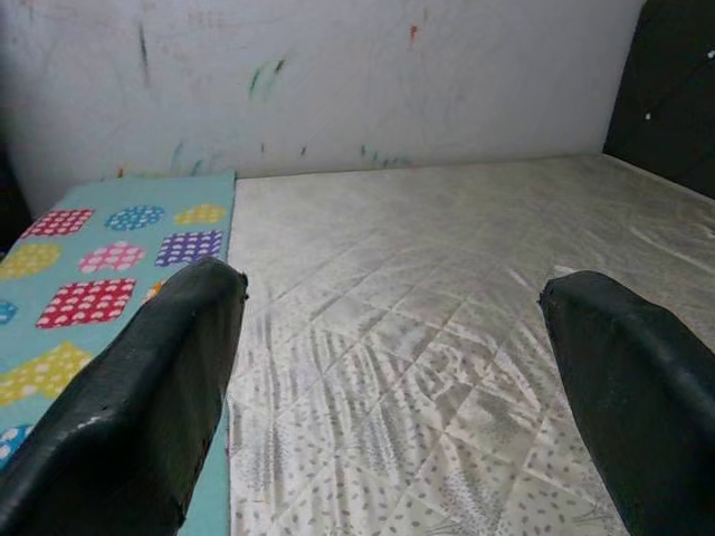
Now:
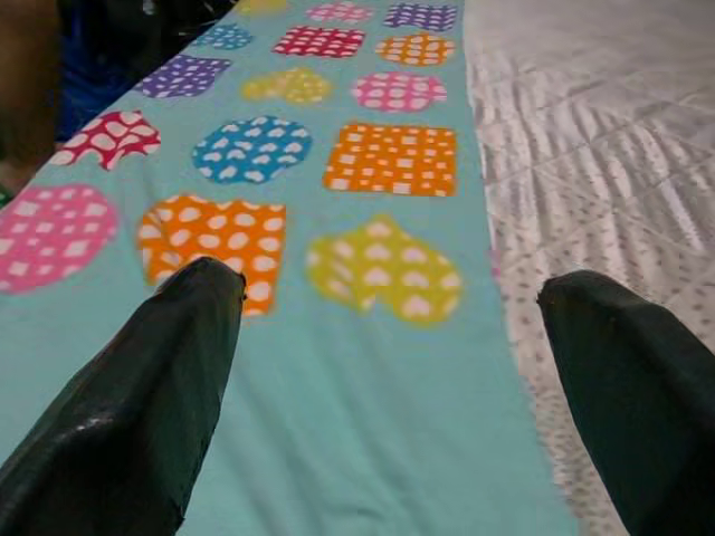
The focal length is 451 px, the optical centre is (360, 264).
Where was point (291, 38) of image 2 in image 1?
[58, 301]
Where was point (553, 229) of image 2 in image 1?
[286, 493]
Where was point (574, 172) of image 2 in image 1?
[308, 415]
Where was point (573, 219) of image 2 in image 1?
[303, 475]
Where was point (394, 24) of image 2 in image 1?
[165, 262]
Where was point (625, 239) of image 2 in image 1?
[342, 486]
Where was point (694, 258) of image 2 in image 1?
[391, 490]
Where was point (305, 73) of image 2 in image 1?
[69, 348]
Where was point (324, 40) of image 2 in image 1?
[94, 297]
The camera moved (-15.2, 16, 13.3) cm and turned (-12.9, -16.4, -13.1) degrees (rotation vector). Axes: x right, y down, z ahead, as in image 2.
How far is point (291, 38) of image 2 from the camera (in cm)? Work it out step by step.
Same point in image 1: (58, 301)
Lens distortion: small
With the camera's turn undone = (58, 301) rotated by (12.9, 16.4, 13.1) degrees = (224, 153)
Parallax in y = 153 - 38 = 115 px
Pixels from centre = 153 - 264 = -111 px
Depth = (focal length · move down - pixels from centre · move ahead) / parallax = (451 · 16 - (-111) · 13.3) / 115 = (7216 - (-1476.3)) / 115 = 8692.3 / 115 = 75.6 cm
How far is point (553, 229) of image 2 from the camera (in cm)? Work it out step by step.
Same point in image 1: (286, 493)
Lens distortion: small
With the camera's turn undone = (286, 493) rotated by (12.9, 16.4, 13.1) degrees = (382, 368)
Parallax in x = 382 - 553 = -171 px
Pixels from centre = 382 - 360 = 22 px
Depth = (focal length · move right - pixels from centre · move ahead) / parallax = (451 · (-15.2) - 22 · 13.3) / (-171) = (-6855.2 - 292.6) / (-171) = -7147.8 / (-171) = 41.8 cm
